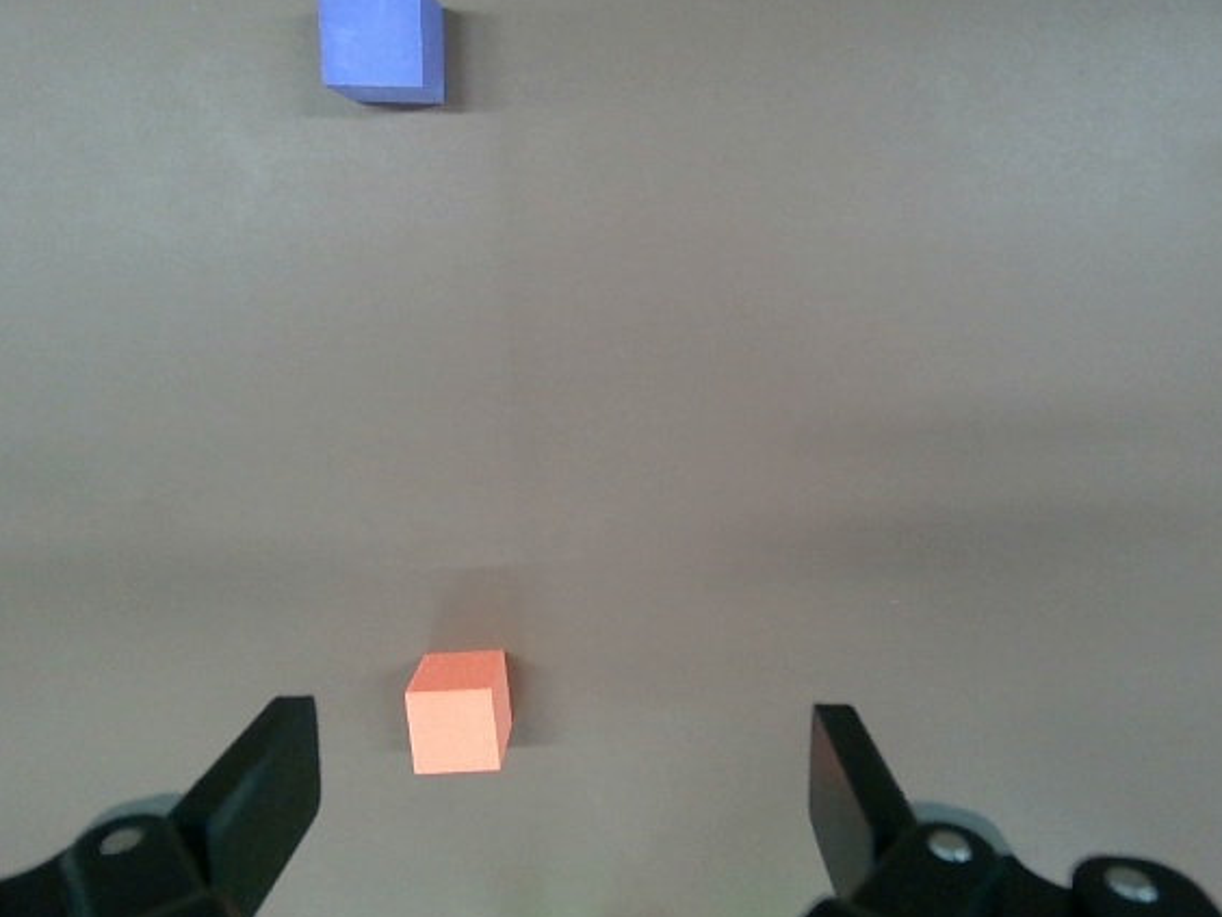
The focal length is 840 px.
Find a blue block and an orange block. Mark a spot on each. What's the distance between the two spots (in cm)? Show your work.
Blue block: pixel (378, 20), depth: about 48.4 cm
Orange block: pixel (456, 696), depth: about 57.5 cm
Difference across the image: about 42.4 cm
Depth difference = 57.5 - 48.4 = 9.1 cm
Total distance = sqrt(difference across the image^2 + depth difference^2) = sqrt(42.4^2 + 9.1^2) = 43.4 cm
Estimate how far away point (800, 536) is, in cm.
61.3
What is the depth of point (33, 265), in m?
0.568
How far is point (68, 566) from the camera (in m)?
0.611
